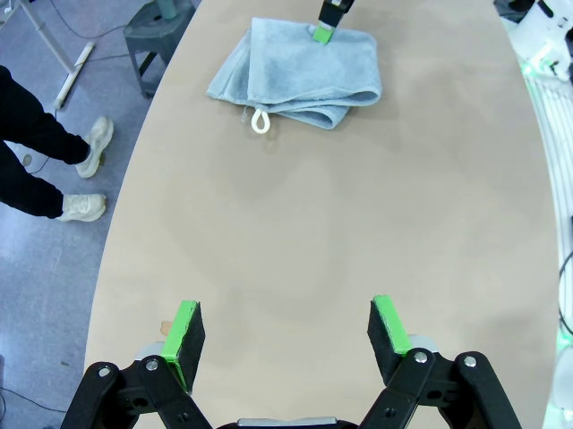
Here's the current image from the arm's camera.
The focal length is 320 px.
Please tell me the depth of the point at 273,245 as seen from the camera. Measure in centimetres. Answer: 34.9 cm
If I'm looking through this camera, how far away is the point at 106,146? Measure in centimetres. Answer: 136.6 cm
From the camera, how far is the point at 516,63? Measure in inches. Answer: 17.5 in
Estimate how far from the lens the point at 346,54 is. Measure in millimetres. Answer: 421 mm
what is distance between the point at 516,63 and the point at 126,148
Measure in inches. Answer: 59.6 in
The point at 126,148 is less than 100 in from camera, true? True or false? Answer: True
